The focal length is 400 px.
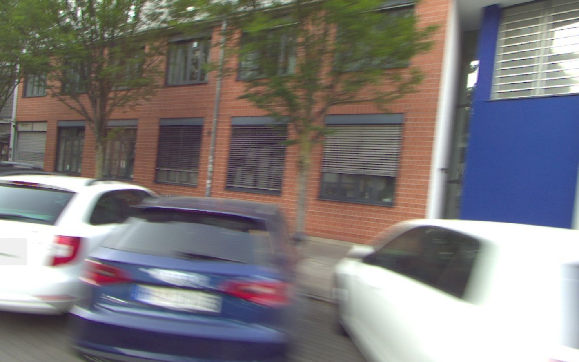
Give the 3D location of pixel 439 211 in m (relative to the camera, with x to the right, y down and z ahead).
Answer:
(4.56, 0.91, 12.69)

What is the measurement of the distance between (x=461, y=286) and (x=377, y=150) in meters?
9.74

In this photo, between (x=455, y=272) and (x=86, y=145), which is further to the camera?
(x=86, y=145)

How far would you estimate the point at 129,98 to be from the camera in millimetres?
11925

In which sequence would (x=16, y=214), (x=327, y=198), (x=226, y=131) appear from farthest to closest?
(x=226, y=131) → (x=327, y=198) → (x=16, y=214)

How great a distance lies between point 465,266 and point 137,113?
16.5m

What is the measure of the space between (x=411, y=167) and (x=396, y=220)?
56.0 inches

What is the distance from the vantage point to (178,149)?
51.2ft

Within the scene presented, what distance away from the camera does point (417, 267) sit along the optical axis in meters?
2.94

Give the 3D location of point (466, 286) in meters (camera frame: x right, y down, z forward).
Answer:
(0.98, 0.56, 2.27)

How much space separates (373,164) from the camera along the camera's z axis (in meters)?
11.9

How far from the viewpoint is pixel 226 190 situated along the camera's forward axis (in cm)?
1430

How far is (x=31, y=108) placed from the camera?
20.8m

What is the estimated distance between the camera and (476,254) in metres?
2.37

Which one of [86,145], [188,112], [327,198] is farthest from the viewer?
[86,145]

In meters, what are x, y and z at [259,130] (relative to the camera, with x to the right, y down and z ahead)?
(-1.20, -1.92, 16.21)

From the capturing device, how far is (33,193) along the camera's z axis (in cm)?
366

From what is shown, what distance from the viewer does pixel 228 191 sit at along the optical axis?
46.5ft

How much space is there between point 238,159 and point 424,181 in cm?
733

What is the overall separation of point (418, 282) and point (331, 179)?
11927mm

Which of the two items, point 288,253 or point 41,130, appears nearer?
point 288,253

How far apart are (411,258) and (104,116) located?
1185cm

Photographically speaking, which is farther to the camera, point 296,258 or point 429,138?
point 429,138
